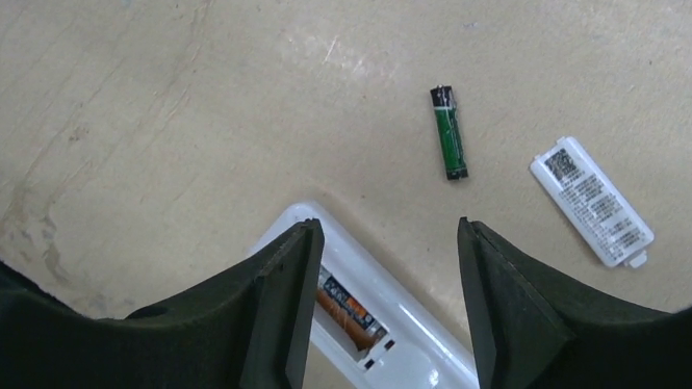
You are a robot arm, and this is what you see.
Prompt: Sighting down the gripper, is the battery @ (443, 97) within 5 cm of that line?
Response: Yes.

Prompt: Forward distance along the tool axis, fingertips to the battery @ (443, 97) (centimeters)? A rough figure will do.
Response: The battery @ (443, 97): 7 cm.

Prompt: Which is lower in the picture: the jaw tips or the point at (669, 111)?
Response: In the picture, the jaw tips appear lower than the point at (669, 111).

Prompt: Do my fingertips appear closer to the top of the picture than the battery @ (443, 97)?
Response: No.

